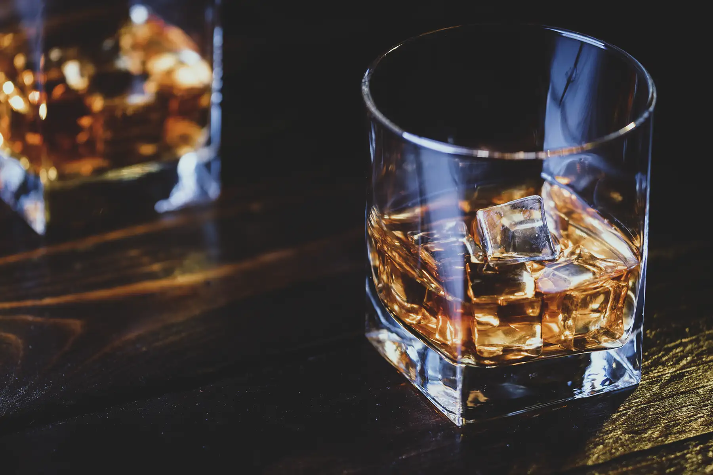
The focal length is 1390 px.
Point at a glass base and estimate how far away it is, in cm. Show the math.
Position in the image: (499, 380)
Edges: (368, 340), (638, 382)
Size in pixels = √((638 − 368)² + (382 − 340)²) = 273 px
True size ≈ 8.0 cm
Distance = focal length × true size / size in pixels = 1390 × 8.0 / 273 = 40.7 cm
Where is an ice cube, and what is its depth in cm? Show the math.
Position in the image: (584, 226)
Edges: (542, 193), (634, 265)
Size in pixels = √((634 − 542)² + (265 − 193)²) = 117 px
True size ≈ 3.5 cm
Distance = focal length × true size / size in pixels = 1390 × 3.5 / 117 = 41.6 cm
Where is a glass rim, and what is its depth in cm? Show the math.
Position in the image: (511, 154)
Edges: (368, 107), (654, 100)
Size in pixels = √((654 − 368)² + (107 − 100)²) = 286 px
True size ≈ 7.8 cm
Distance = focal length × true size / size in pixels = 1390 × 7.8 / 286 = 37.9 cm
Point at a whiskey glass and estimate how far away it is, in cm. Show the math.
Position in the image: (507, 216)
Edges: (507, 28), (509, 412)
Size in pixels = √((509 − 507)² + (412 − 28)²) = 384 px
True size ≈ 11.2 cm
Distance = focal length × true size / size in pixels = 1390 × 11.2 / 384 = 40.5 cm
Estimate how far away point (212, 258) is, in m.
0.483
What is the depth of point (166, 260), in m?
0.482
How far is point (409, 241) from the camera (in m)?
0.402
